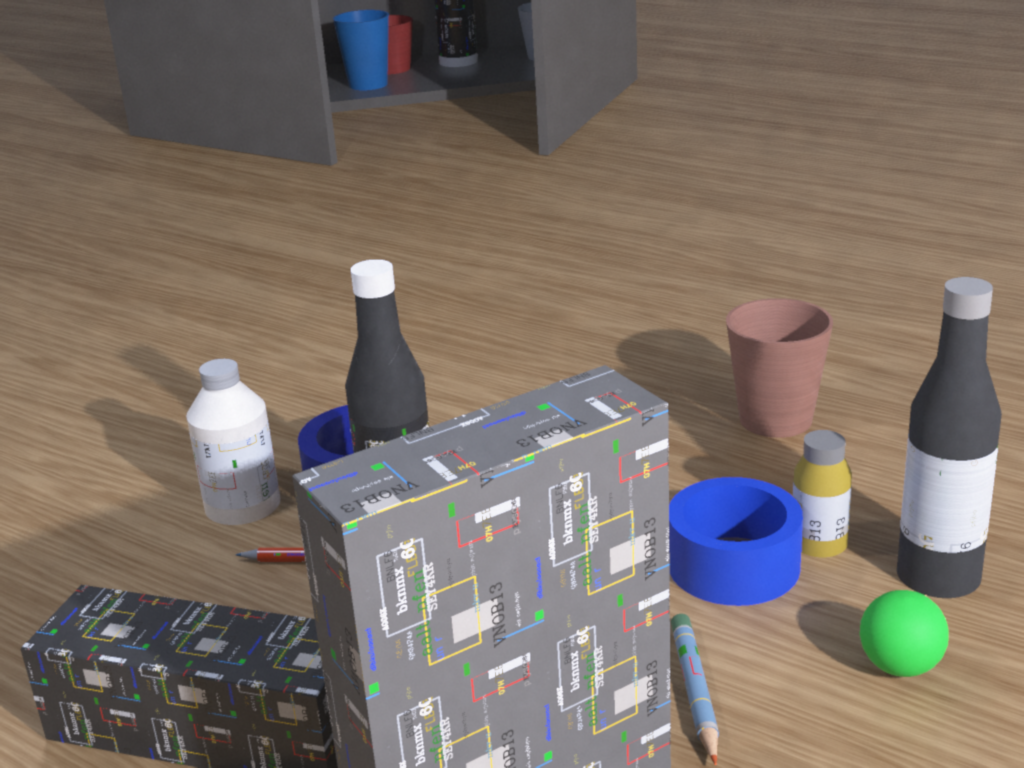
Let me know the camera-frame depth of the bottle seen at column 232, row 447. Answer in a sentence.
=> That's 109.3 centimetres.
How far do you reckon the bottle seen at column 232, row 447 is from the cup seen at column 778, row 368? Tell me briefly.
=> roughly 45.5 centimetres
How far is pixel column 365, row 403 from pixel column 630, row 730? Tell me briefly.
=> About 32.7 centimetres apart.
